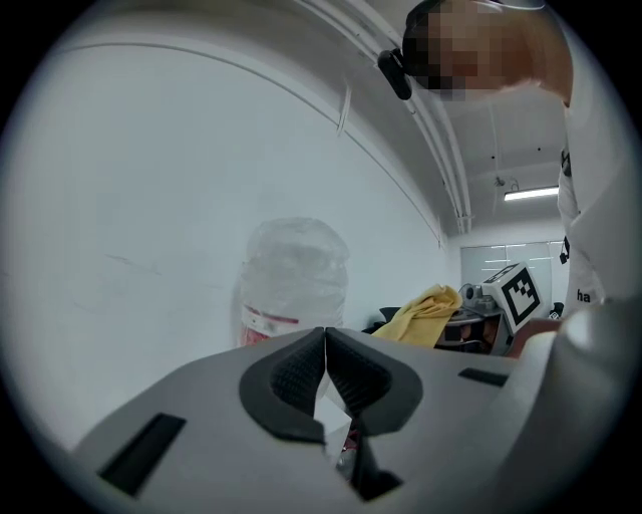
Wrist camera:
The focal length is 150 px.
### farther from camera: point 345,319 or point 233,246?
Point 345,319.

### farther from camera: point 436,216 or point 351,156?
Point 436,216.

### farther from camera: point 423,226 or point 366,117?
Point 423,226.

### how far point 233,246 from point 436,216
Approx. 277.1 cm.

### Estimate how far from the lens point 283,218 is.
Approx. 53.1 cm.

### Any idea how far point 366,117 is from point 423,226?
Approx. 128.4 cm.

